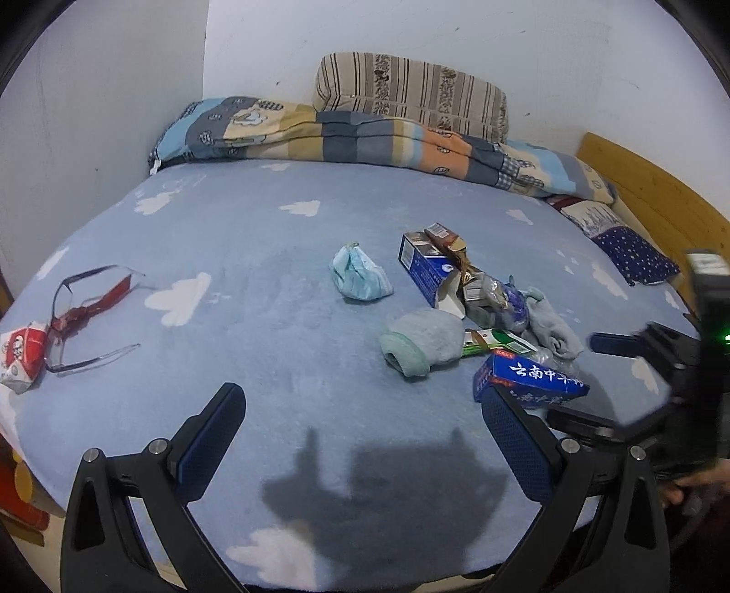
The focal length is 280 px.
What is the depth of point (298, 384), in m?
0.234
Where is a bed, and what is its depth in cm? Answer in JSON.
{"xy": [283, 283], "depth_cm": 33.0}
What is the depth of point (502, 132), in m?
0.852
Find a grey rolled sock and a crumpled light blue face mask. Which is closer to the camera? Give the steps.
Grey rolled sock: pixel (421, 340), depth ≈ 23.8 cm
Crumpled light blue face mask: pixel (358, 278), depth ≈ 31.7 cm
Comparison: 23.8 < 31.7
Answer: grey rolled sock
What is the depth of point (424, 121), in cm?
87.5
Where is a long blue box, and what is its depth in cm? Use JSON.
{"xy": [531, 381], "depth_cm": 20.4}
